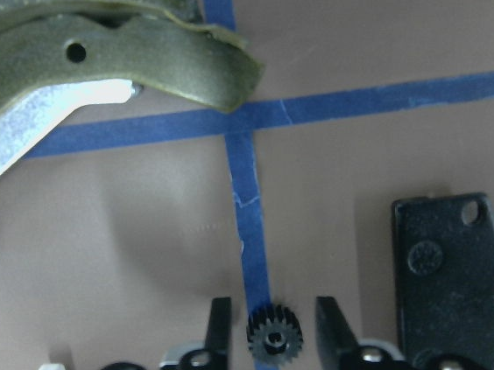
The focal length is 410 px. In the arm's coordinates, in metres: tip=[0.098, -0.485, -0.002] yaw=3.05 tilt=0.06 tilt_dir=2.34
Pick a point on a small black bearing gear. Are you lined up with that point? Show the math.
Small black bearing gear: pixel (273, 339)
Spot straight below the gripper: (272, 322)
Gap right in the image ≈ 0.000 m
Gap up in the image ≈ -0.005 m
Image right, in the arm's axes = (cos(yaw), sin(yaw)) = (cos(3.05), sin(3.05)) = (-0.996, 0.091)
Image up, in the arm's axes = (-sin(yaw), cos(yaw)) = (-0.091, -0.996)
Move = gap right × image right + gap up × image up = 0.000 × (-0.996, 0.091) + (-0.005) × (-0.091, -0.996) = (0.000, 0.005) m
Goal = tip + move = (0.098, -0.485) + (0.000, 0.005) = (0.098, -0.480) m
Length of the move = √(0.000² + 0.005²) = 0.005 m
Lined up (within 0.02 m)? 0.005 < 0.02, so yes
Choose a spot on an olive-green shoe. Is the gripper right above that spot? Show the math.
Olive-green shoe: pixel (91, 44)
Spot straight below the gripper: (272, 322)
Gap right in the image ≈ -0.057 m
Gap up in the image ≈ 0.103 m
Image right, in the arm's axes = (cos(yaw), sin(yaw)) = (cos(3.05), sin(3.05)) = (-0.996, 0.091)
Image up, in the arm's axes = (-sin(yaw), cos(yaw)) = (-0.091, -0.996)
Move = gap right × image right + gap up × image up = -0.057 × (-0.996, 0.091) + 0.103 × (-0.091, -0.996) = (0.047, -0.108) m
Goal = tip + move = (0.098, -0.485) + (0.047, -0.108) = (0.145, -0.593) m
Length of the move = √(0.047² + (-0.108)²) = 0.118 m
Lined up (within 0.02 m)? 0.118 ≥ 0.02, so no
